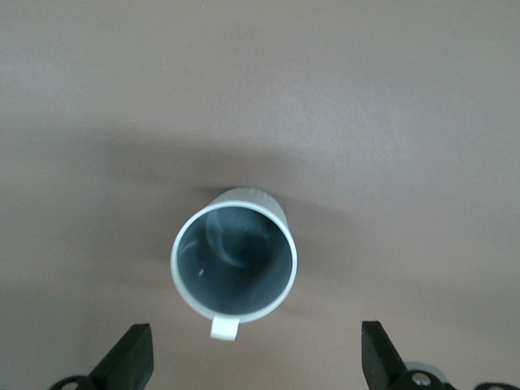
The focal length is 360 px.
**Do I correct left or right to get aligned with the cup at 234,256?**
Should be left.

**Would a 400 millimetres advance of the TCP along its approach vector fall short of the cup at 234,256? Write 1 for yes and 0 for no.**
0

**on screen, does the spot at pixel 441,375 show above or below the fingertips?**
The spot at pixel 441,375 appears below the fingertips in the image.

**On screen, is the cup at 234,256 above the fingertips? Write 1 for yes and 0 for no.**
1.

